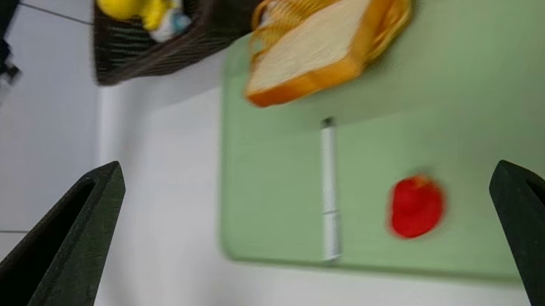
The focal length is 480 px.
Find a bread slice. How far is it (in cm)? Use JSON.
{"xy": [317, 57], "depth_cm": 37.5}
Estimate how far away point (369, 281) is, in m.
0.42
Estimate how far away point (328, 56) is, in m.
0.36
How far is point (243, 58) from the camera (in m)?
0.57
